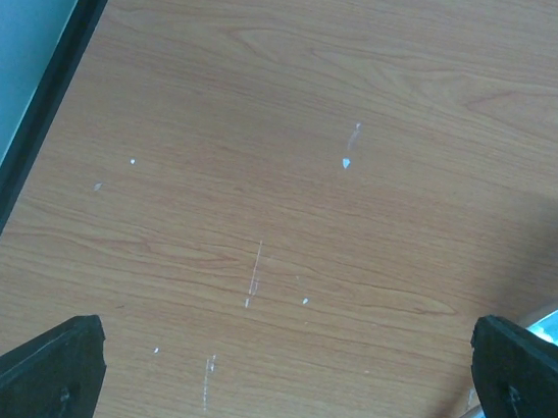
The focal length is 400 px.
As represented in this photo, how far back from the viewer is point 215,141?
0.988 feet

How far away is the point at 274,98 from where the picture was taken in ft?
1.023

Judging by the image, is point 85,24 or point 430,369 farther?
point 85,24

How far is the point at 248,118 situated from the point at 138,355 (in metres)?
0.184

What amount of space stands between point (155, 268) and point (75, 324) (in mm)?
197

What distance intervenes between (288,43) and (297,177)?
116mm

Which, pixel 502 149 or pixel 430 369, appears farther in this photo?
pixel 502 149

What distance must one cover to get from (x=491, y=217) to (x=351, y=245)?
0.111 m

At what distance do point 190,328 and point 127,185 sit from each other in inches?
4.40

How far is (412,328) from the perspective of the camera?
27.7 cm

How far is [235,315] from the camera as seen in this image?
0.273m

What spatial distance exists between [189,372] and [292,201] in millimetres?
135

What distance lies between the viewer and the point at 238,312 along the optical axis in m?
0.274

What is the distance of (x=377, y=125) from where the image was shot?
31.1 cm

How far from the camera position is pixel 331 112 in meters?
0.312

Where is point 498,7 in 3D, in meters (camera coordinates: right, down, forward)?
(0.196, -0.180, 0.344)

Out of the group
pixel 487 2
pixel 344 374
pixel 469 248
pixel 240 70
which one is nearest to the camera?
pixel 344 374

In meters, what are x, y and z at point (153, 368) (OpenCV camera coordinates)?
(-0.082, 0.104, 0.263)

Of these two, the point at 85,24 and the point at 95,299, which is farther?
the point at 85,24

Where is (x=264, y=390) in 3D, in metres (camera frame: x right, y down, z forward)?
(-0.009, 0.119, 0.263)

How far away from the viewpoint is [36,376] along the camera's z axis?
7.2cm

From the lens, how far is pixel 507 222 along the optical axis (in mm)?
299

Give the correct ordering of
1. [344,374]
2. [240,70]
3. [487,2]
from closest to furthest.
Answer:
[344,374], [240,70], [487,2]
